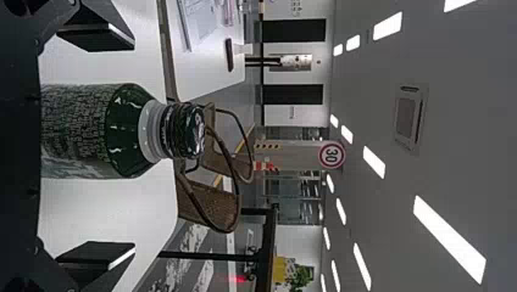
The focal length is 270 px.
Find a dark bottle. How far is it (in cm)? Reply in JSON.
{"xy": [112, 130], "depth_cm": 15.8}
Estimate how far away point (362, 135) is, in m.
5.574
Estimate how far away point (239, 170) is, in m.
2.014
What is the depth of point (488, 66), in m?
2.256
